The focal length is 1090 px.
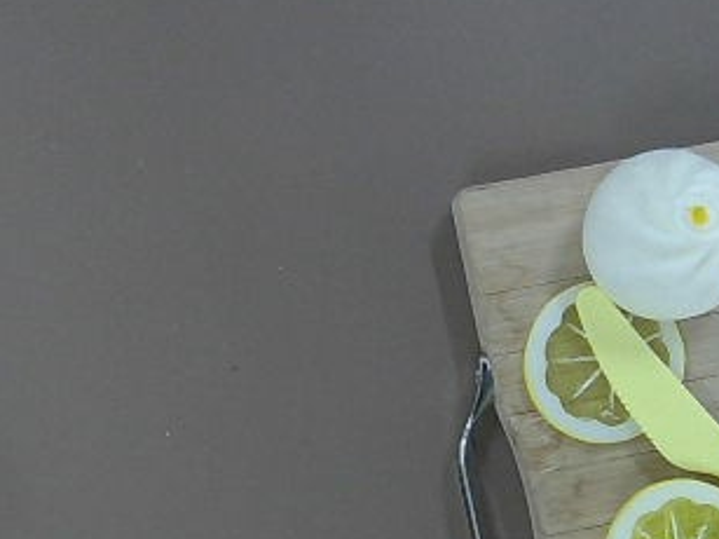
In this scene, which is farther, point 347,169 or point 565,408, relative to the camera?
point 347,169

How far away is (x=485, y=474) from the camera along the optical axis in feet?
1.287

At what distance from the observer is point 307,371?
1.298 ft

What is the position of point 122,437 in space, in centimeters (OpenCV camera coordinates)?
(-8.5, 6.0, 38.6)

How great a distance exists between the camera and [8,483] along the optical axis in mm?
379

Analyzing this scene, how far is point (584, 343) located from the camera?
0.385 metres

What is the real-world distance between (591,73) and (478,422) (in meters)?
0.141

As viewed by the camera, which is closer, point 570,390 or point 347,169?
point 570,390

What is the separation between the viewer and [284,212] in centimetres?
40.7

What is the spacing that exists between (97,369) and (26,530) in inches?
2.46

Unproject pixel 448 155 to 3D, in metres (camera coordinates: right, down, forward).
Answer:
(0.033, -0.042, 0.417)

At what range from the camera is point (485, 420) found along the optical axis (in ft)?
1.297

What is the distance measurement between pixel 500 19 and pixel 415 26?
0.107 ft

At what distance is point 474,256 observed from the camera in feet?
1.294

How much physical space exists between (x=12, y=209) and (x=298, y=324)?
0.369 feet

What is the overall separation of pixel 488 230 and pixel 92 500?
0.171 metres

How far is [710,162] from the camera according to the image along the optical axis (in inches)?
15.09

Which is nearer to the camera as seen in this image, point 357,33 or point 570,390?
point 570,390

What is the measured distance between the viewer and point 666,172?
37.3 cm

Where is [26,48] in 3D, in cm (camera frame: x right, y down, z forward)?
(-12.3, -8.2, 41.3)

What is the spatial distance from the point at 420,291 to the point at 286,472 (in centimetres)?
8.3
